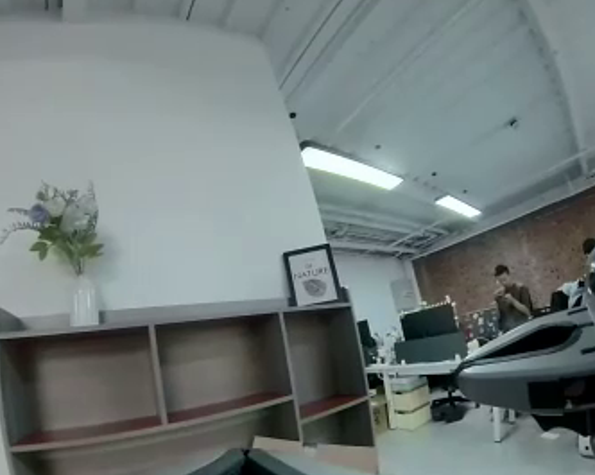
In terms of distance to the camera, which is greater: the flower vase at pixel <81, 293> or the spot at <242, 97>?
The spot at <242, 97>.

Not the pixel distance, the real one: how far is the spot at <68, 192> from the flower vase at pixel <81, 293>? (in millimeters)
240 millimeters.

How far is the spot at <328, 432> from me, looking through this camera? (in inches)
28.1 inches.

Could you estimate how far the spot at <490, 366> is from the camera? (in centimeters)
15.7 centimeters.

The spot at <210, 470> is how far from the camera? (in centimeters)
6.3 centimeters.

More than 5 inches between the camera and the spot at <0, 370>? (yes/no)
Yes.

